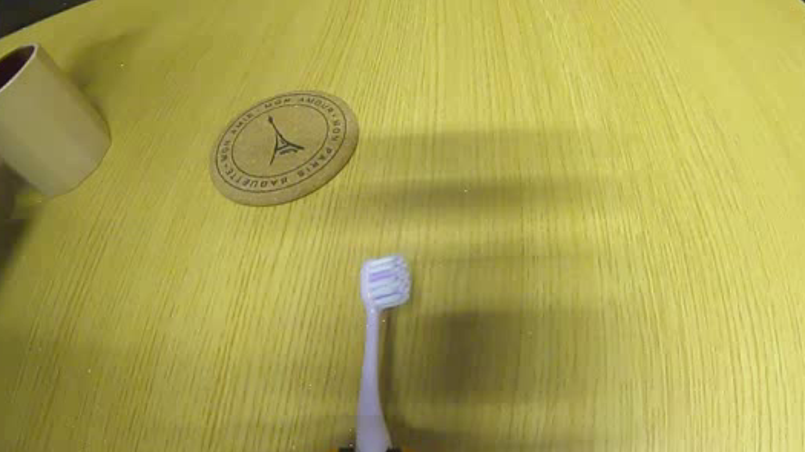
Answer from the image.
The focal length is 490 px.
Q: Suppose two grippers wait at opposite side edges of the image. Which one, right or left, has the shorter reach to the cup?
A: left
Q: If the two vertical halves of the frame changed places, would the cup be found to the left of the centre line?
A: no
